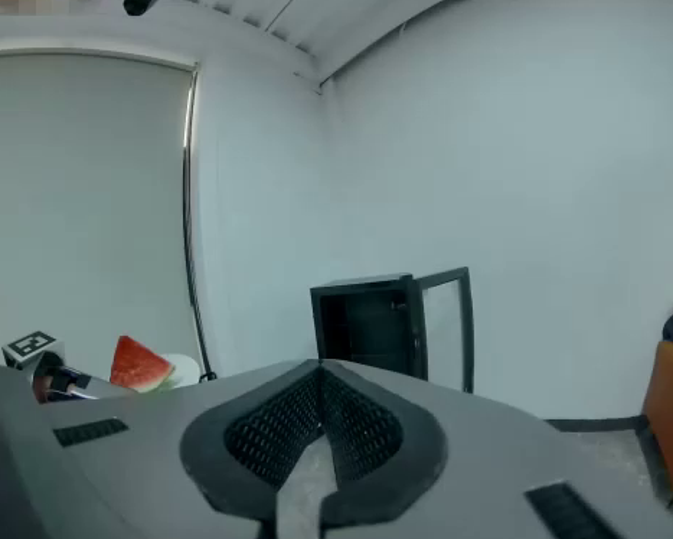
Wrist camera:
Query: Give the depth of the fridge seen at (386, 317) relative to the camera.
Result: The fridge seen at (386, 317) sits about 91.0 cm away.
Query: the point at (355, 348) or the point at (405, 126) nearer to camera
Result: the point at (355, 348)
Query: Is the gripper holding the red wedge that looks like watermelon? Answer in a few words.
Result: No, it is not
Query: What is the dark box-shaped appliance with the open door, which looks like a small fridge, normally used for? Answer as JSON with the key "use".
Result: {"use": "keeping food and drinks cold"}
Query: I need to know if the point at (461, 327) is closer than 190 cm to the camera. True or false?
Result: True
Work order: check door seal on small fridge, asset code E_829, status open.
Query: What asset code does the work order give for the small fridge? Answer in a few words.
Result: E_829
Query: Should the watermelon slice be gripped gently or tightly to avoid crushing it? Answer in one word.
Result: Gently
